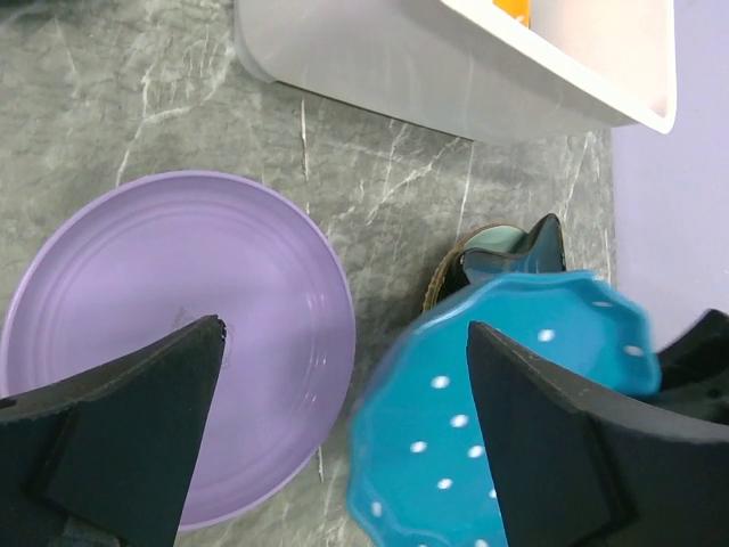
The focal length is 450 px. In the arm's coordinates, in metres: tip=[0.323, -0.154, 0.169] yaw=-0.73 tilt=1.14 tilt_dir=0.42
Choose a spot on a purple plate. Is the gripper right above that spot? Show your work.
Purple plate: at (171, 250)
Spot straight below the gripper: (180, 324)
Error right in the picture ~ -0.008 m
Error up in the picture ~ 0.044 m
Picture right, in the arm's axes = (cos(yaw), sin(yaw)) = (cos(-0.73), sin(-0.73)) = (0.745, -0.667)
Picture up, in the arm's axes = (-sin(yaw), cos(yaw)) = (0.667, 0.745)
Move = error right * picture right + error up * picture up = -0.008 * (0.745, -0.667) + 0.044 * (0.667, 0.745) = (0.023, 0.038) m
Target = tip + move = (0.323, -0.154) + (0.023, 0.038) = (0.346, -0.116) m
Distance to move = sqrt(0.023**2 + 0.038**2) = 0.044 m
Lined up (within 0.02 m)? 0.044 >= 0.02, so no
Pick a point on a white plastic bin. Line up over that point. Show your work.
White plastic bin: at (453, 67)
Spot straight below the gripper: (180, 324)
Error right in the picture ~ 0.103 m
Error up in the picture ~ 0.149 m
Picture right, in the arm's axes = (cos(yaw), sin(yaw)) = (cos(-0.73), sin(-0.73)) = (0.745, -0.667)
Picture up, in the arm's axes = (-sin(yaw), cos(yaw)) = (0.667, 0.745)
Move = error right * picture right + error up * picture up = 0.103 * (0.745, -0.667) + 0.149 * (0.667, 0.745) = (0.176, 0.042) m
Target = tip + move = (0.323, -0.154) + (0.176, 0.042) = (0.499, -0.112) m
Distance to move = sqrt(0.176**2 + 0.042**2) = 0.181 m
Already lined up (within 0.02 m)? 0.181 >= 0.02, so no
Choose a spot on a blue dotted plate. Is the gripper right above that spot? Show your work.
Blue dotted plate: at (422, 484)
Spot straight below the gripper: (180, 324)
Error right in the picture ~ 0.104 m
Error up in the picture ~ -0.089 m
Picture right, in the arm's axes = (cos(yaw), sin(yaw)) = (cos(-0.73), sin(-0.73)) = (0.745, -0.667)
Picture up, in the arm's axes = (-sin(yaw), cos(yaw)) = (0.667, 0.745)
Move = error right * picture right + error up * picture up = 0.104 * (0.745, -0.667) + (-0.089) * (0.667, 0.745) = (0.018, -0.136) m
Target = tip + move = (0.323, -0.154) + (0.018, -0.136) = (0.341, -0.290) m
Distance to move = sqrt(0.018**2 + (-0.136)**2) = 0.137 m
Lined up (within 0.02 m)? 0.137 >= 0.02, so no
